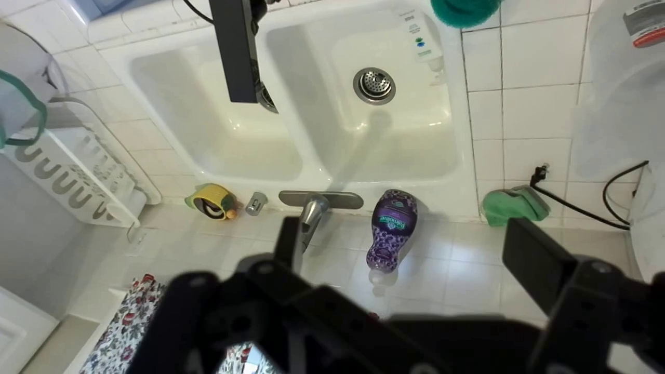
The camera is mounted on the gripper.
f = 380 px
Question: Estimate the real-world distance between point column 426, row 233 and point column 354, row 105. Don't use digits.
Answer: Sixteen inches.

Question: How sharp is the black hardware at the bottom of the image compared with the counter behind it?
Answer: The black hardware looks blurrier than the counter behind it.

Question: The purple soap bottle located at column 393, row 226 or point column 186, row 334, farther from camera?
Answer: The purple soap bottle located at column 393, row 226.

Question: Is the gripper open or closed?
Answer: Open

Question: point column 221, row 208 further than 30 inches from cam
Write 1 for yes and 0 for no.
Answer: 1

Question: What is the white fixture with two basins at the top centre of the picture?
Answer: A double kitchen sink

